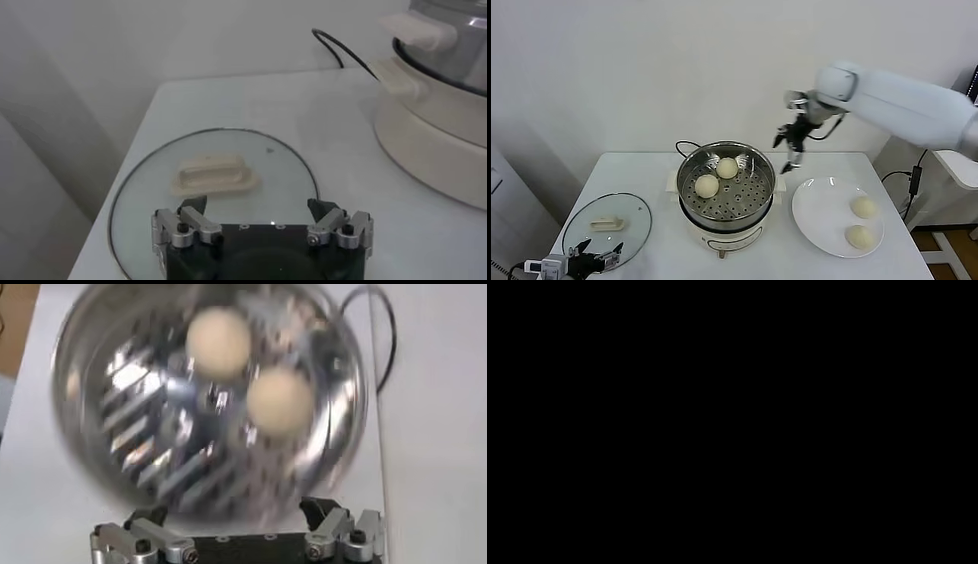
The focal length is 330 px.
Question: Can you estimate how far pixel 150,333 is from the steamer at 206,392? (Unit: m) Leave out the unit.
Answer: 0.096

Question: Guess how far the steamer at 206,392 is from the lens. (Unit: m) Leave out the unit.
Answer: 0.373

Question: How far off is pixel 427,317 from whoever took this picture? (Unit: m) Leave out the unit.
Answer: 0.670

